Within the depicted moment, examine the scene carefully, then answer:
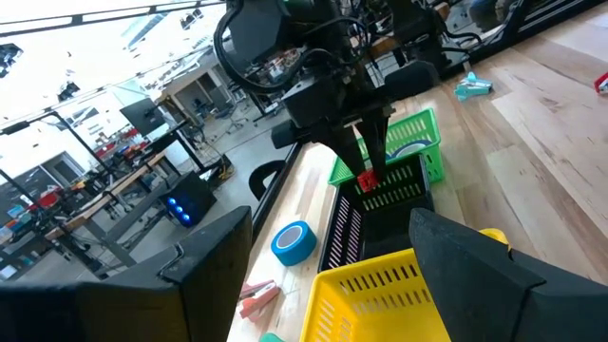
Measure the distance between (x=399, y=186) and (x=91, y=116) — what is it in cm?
438.3

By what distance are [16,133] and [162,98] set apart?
161.0 centimetres

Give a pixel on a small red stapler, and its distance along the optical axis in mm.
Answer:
[367, 179], 344 mm

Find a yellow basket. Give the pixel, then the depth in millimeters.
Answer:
[381,294], 265 millimeters

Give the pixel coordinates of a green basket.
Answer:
(417, 142)

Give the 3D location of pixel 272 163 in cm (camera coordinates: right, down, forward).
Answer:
(-7.8, -2.3, 70.1)

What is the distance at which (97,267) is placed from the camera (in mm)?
3311

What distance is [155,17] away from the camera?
161.73 inches

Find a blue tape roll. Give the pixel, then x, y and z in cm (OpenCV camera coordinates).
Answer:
[292,241], at (-1.9, 9.2, 41.7)

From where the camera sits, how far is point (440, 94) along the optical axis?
611 millimetres

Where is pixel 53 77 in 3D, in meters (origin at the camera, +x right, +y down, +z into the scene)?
(-2.960, -1.129, 3.561)

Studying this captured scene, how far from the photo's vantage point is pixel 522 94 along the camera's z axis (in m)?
0.449

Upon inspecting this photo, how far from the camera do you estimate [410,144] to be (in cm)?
44.9

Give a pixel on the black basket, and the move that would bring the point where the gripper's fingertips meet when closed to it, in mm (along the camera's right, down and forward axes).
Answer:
[381, 214], offset (86, 33, 284)

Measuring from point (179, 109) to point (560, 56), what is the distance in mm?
4532

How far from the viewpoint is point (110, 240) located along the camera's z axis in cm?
303.5

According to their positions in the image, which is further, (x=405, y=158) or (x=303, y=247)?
(x=303, y=247)

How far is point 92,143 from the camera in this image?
353.1 centimetres

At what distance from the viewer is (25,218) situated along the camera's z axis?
10.630 feet

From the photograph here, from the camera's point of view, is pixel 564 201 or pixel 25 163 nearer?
pixel 564 201

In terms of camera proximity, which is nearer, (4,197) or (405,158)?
(405,158)

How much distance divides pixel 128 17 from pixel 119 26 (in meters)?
0.457
